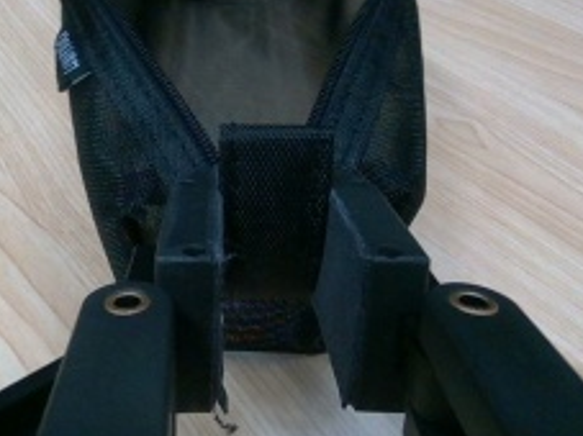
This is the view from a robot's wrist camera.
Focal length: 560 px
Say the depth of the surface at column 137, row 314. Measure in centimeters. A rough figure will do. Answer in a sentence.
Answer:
The surface at column 137, row 314 lies at roughly 7 cm from the camera.
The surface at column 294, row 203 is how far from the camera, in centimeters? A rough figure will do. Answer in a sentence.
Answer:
The surface at column 294, row 203 appears at a camera distance of 9 cm.
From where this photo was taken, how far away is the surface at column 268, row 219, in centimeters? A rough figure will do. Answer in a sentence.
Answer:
Looking through the camera, the surface at column 268, row 219 is about 9 cm away.
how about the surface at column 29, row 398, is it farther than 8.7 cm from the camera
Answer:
No.
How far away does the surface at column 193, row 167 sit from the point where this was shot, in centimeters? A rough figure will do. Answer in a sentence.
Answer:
Measured from the camera, the surface at column 193, row 167 is 10 cm away.
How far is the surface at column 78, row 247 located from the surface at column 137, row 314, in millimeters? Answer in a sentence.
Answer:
The Euclidean distance from the surface at column 78, row 247 to the surface at column 137, row 314 measures 111 mm.
